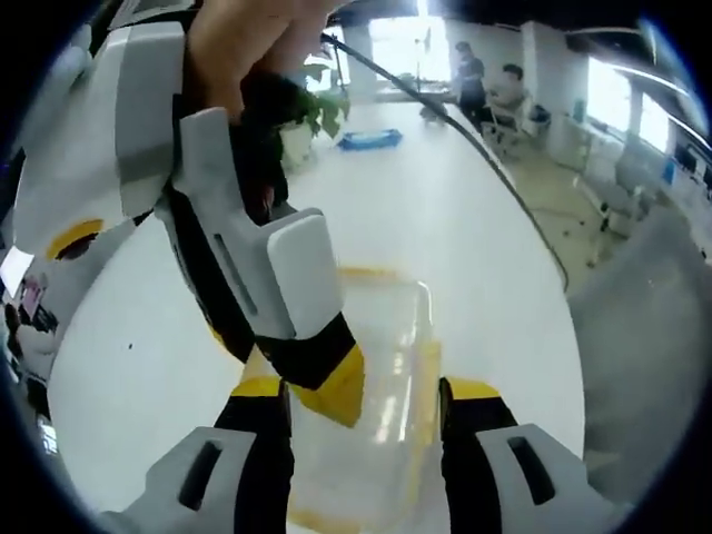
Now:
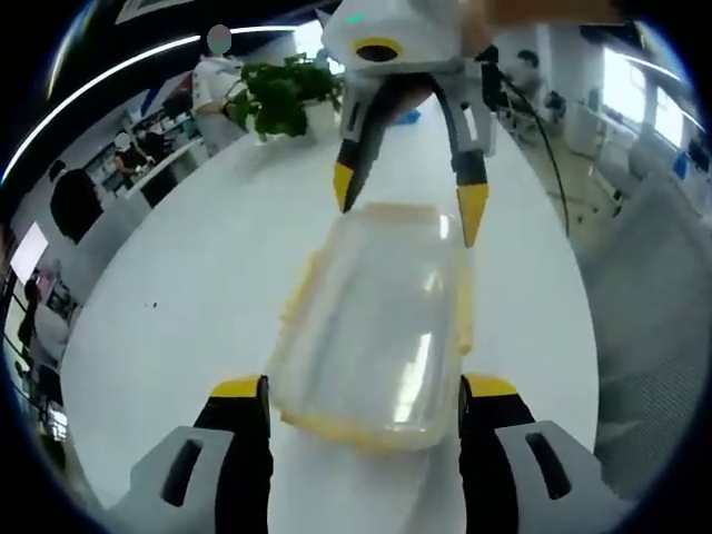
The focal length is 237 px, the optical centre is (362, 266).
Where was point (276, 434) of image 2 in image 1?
hidden
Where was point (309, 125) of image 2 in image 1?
[286, 150]
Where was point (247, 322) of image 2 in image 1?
[216, 378]
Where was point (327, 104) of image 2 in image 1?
[305, 127]
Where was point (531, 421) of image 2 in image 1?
on the gripper
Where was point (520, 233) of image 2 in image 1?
[507, 277]
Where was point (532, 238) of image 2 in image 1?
[520, 283]
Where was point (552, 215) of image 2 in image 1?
[542, 252]
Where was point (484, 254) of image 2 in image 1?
[466, 307]
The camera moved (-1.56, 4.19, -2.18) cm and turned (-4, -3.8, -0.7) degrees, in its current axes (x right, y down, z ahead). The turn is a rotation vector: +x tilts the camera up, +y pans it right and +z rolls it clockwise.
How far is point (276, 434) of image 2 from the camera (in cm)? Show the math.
In image 1: hidden, so can't triangulate
Estimated depth ≈ 15.3 cm
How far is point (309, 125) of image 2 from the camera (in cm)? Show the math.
In image 1: (286, 150)
Lens distortion: too large to triangulate
Estimated depth ≈ 51.7 cm
